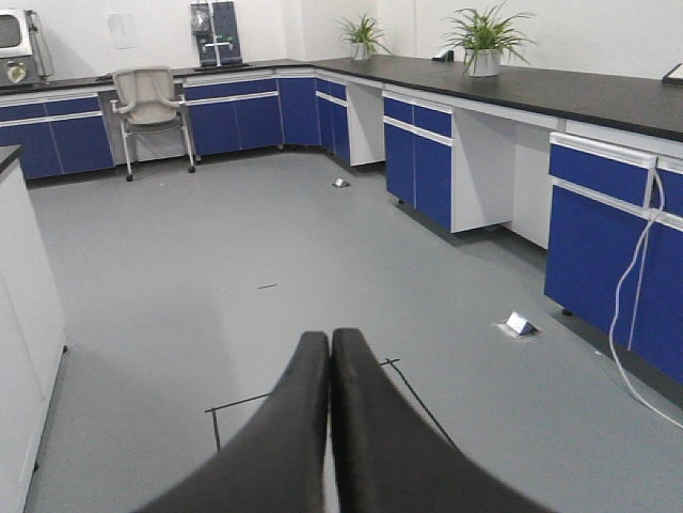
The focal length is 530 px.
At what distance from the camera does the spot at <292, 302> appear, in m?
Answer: Depth: 2.196 m.
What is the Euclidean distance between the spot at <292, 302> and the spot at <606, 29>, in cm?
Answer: They're about 172.7 cm apart.
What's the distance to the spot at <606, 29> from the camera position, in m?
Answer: Its depth is about 2.169 m.
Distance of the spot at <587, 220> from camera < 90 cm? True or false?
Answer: False
